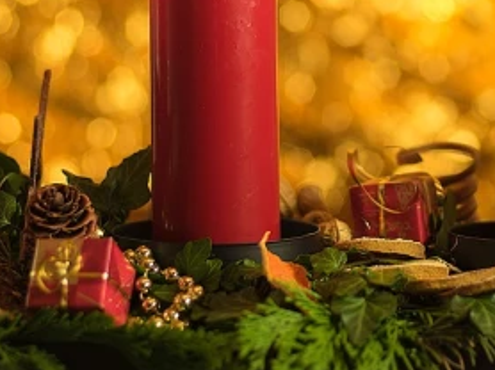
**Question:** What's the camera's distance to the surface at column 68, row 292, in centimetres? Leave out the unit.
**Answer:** 102.3

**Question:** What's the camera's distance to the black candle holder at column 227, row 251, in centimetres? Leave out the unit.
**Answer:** 107.8

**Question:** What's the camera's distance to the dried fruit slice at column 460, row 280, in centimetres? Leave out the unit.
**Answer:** 104.3

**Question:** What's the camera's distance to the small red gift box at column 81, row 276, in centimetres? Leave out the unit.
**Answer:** 102.4

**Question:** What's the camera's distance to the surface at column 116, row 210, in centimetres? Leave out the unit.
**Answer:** 116.6

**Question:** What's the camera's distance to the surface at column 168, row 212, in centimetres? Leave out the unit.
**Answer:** 109.3

